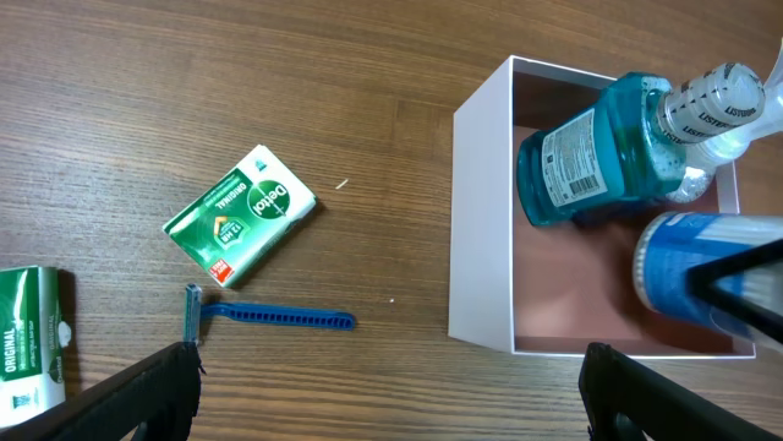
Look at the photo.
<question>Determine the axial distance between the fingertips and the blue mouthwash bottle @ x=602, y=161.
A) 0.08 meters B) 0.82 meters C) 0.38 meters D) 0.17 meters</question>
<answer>D)</answer>
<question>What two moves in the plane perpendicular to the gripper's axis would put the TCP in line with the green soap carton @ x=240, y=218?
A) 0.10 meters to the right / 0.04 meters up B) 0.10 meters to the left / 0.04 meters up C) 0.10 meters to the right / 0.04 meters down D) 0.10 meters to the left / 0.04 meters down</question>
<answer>D)</answer>
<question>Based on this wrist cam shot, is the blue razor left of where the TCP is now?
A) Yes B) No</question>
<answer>A)</answer>
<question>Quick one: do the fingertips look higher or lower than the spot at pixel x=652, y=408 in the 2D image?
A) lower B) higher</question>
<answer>B)</answer>
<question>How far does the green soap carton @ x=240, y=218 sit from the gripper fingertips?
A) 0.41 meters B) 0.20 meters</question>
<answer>B)</answer>
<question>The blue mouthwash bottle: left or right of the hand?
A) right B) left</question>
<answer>A)</answer>
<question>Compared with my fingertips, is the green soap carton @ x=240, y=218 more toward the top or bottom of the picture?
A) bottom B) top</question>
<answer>B)</answer>
